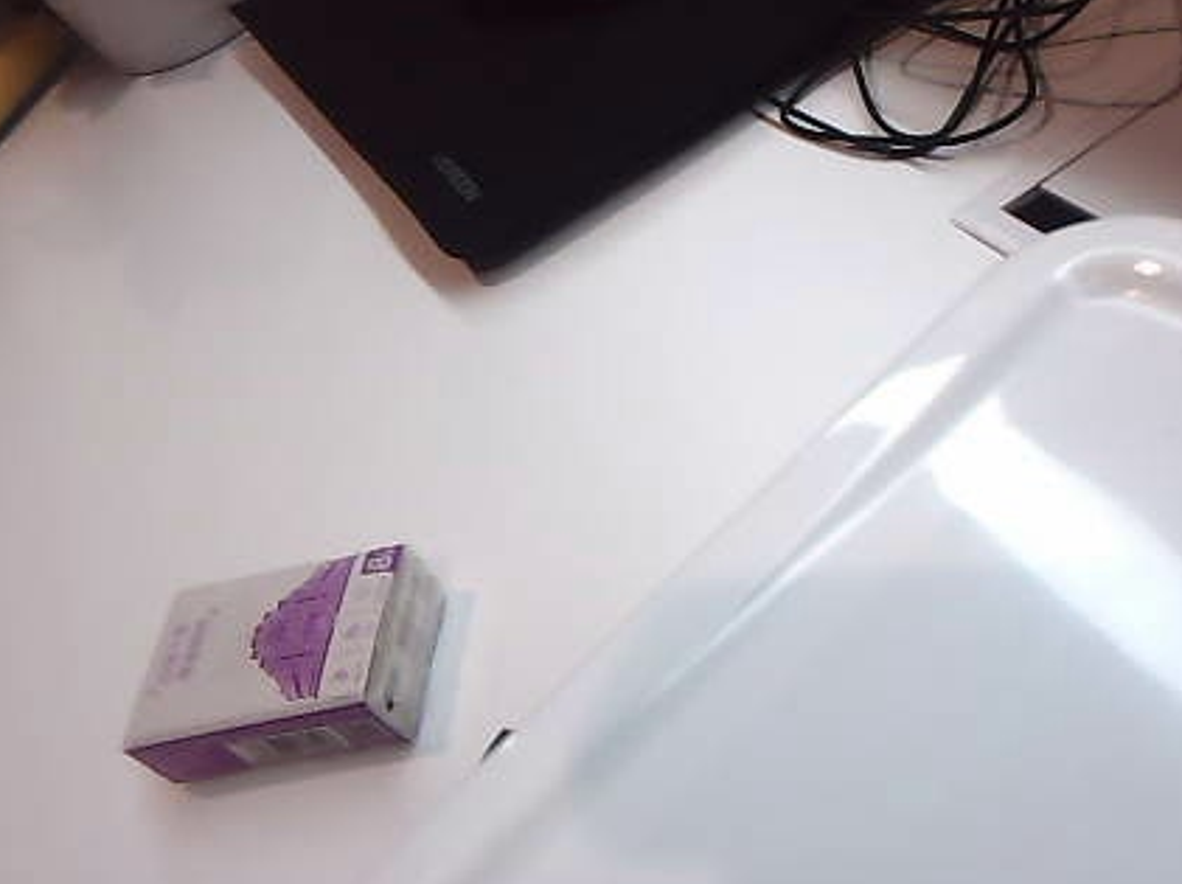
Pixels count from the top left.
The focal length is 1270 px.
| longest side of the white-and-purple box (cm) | 7.9 |
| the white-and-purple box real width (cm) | 5.4 |
